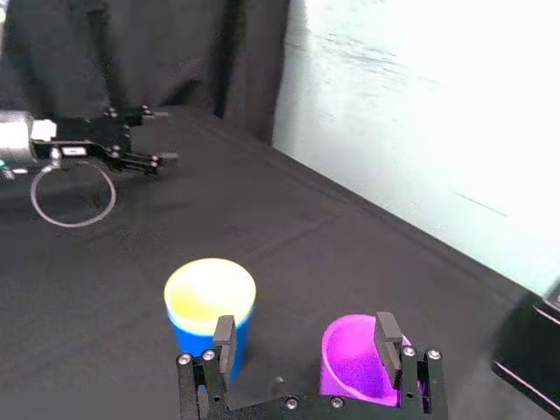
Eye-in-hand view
* **lens-to-purple cup near (354, 360) distance:** 27.6 cm.
* **estimated depth of the spot at (456, 388):** 30.4 cm.
* **Distance (the spot at (287, 152), the purple cup near (354, 360)):** 89.9 cm.
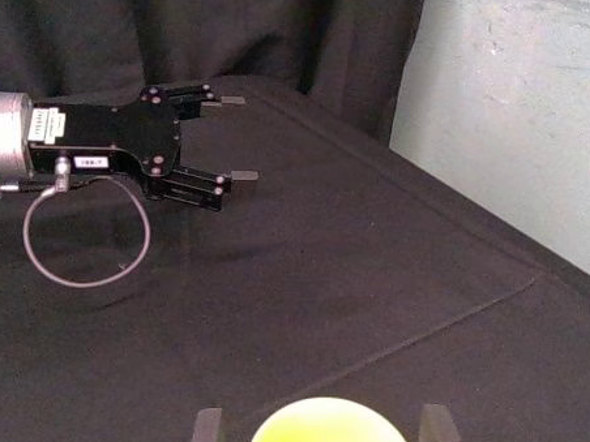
* **lens-to-spot at (232, 299) distance:** 40.2 cm.
* **estimated depth of the spot at (486, 68):** 83.4 cm.
* **Distance (the spot at (232, 299), the spot at (529, 313)):** 23.8 cm.
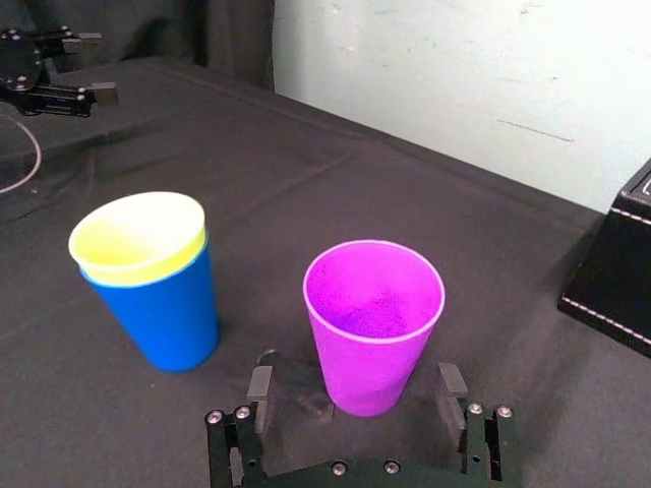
* **lens-to-spot at (627, 403) distance:** 22.7 cm.
* **estimated depth of the spot at (62, 470):** 20.0 cm.
* **Distance (the spot at (395, 298), the upright purple plastic tumbler near (375, 320)):** 2.4 cm.
